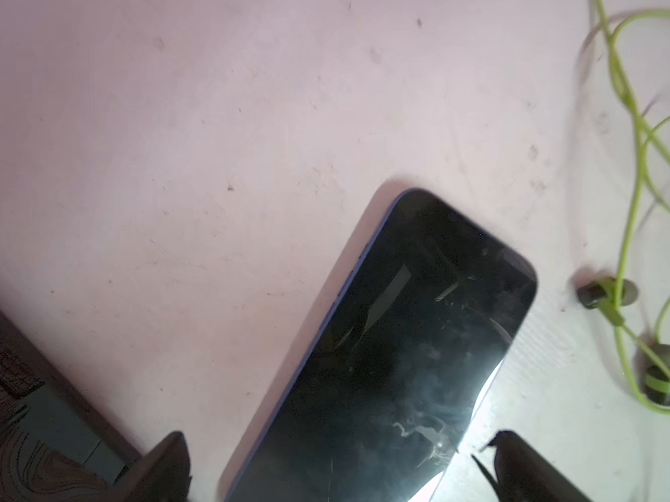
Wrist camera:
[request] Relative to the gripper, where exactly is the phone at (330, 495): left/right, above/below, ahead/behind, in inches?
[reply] Left by 0.2 inches, down by 2.1 inches, forward by 0.8 inches.
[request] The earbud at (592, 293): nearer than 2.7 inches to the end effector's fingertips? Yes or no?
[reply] No.
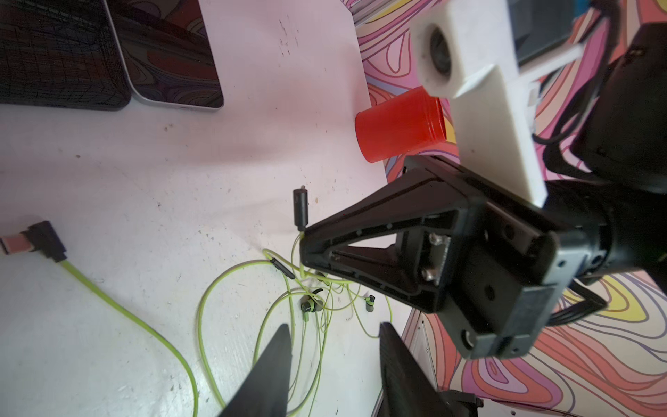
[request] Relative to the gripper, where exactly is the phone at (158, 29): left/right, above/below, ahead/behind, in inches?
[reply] Left by 5.3 inches, up by 4.7 inches, forward by 6.0 inches.
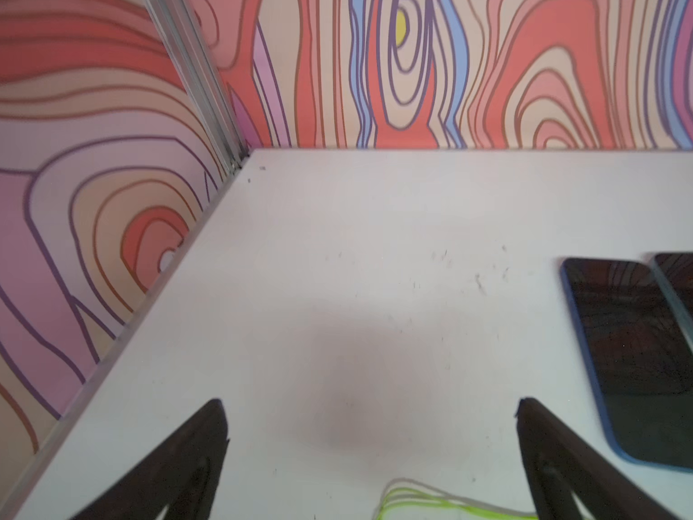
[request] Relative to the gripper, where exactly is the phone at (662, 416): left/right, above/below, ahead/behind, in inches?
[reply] Right by 7.4 inches, down by 3.6 inches, forward by 2.5 inches.
